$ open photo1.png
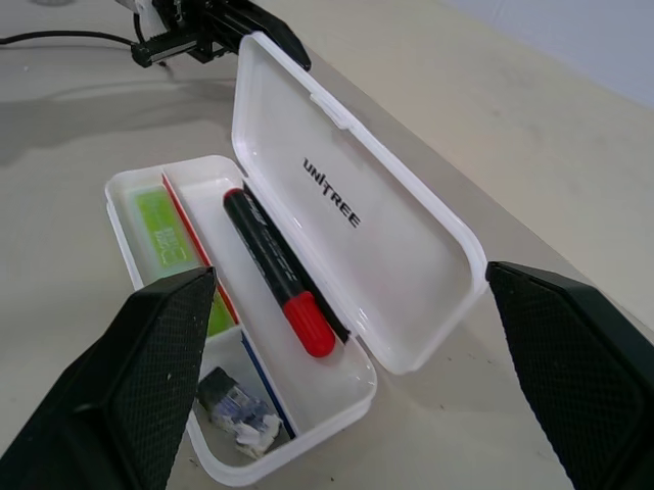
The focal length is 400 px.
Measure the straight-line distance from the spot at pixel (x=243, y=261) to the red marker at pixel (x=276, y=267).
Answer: 3cm
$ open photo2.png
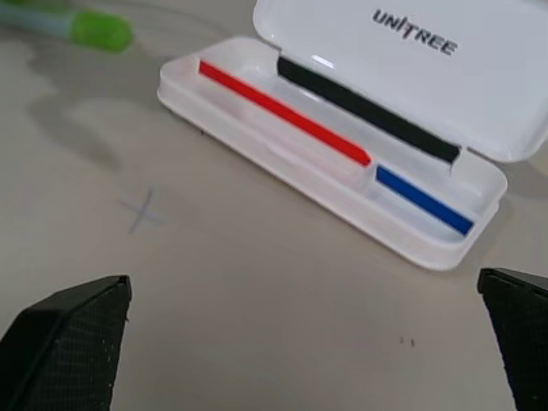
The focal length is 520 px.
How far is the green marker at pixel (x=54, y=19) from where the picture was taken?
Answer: 35cm
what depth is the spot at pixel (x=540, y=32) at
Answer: 28cm
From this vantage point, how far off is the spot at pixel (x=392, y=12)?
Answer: 32cm
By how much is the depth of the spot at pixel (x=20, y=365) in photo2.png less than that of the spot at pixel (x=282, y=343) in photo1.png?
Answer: 15cm
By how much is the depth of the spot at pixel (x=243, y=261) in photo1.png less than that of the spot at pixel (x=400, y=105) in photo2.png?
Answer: 8cm
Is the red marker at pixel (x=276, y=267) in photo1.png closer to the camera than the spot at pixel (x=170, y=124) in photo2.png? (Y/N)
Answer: Y
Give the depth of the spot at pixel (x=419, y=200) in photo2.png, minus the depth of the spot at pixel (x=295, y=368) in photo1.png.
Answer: 8cm
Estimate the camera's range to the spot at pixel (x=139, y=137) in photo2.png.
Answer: 29cm
